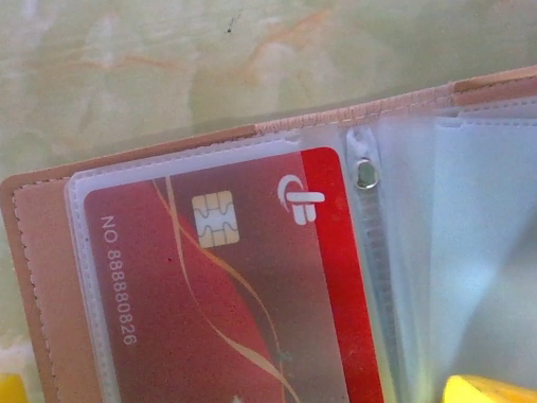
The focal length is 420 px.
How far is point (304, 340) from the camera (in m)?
0.086
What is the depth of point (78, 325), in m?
0.089
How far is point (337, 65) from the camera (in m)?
0.096
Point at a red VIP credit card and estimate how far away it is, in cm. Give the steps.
Pixel: (229, 307)
Endpoints: (99, 361), (366, 313)
Apparent span = sqrt((366 - 99)**2 + (361 - 313)**2) = 271 px
Physical span ~ 5.7 cm
Distance = focal length * physical span / apparent span = 420 * 5.7 / 271 = 8.8 cm
